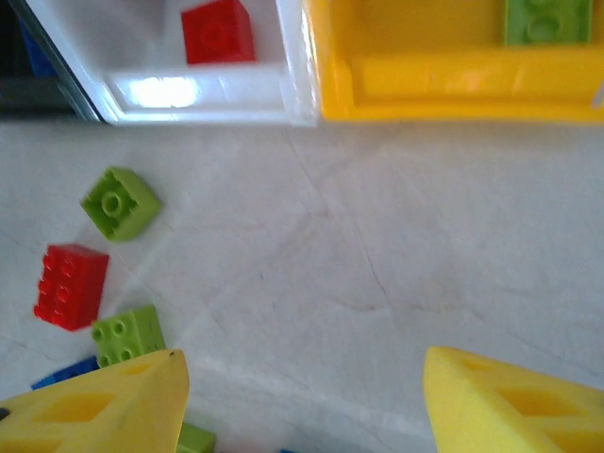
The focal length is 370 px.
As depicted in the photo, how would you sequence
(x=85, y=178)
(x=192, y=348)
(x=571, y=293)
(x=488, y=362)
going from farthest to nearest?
(x=85, y=178)
(x=192, y=348)
(x=571, y=293)
(x=488, y=362)

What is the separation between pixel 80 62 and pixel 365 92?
0.136 metres

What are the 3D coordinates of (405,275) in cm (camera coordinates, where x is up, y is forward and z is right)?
(-2.4, 18.7, 5.4)

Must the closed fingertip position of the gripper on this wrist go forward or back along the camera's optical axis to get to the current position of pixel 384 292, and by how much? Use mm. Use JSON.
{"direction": "forward", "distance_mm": 97}

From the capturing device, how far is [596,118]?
0.444ft

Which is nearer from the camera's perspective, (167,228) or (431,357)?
(431,357)

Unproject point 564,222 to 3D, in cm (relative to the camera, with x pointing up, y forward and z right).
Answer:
(0.3, 16.6, 12.1)

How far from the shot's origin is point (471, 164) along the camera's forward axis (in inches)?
6.99

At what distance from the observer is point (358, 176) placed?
0.634ft

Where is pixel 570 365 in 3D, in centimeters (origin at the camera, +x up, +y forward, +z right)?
(-6.2, 16.6, 12.3)

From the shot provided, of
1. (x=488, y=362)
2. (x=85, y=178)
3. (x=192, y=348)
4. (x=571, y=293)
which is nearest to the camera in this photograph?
(x=488, y=362)

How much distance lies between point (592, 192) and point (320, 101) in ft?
0.418

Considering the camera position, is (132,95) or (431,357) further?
(132,95)

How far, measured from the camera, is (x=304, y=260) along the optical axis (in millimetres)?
202

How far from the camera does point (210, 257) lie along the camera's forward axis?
0.716 ft

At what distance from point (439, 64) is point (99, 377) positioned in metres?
0.146

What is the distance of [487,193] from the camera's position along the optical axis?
0.576 feet

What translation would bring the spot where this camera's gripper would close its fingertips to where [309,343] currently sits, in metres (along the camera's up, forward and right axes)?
(-0.028, 0.108, 0.005)

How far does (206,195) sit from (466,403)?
0.180 m

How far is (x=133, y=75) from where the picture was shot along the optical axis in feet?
0.584

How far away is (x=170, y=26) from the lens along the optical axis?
0.222 metres

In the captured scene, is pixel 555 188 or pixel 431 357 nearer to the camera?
pixel 431 357

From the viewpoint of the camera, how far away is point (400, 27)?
182mm

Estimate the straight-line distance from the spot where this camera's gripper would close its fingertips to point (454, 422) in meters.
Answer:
0.036

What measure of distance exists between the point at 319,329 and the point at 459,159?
11.2cm

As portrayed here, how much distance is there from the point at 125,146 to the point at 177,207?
5.6cm

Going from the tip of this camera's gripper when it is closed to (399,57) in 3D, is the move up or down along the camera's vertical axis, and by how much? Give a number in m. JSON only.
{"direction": "up", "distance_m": 0.100}
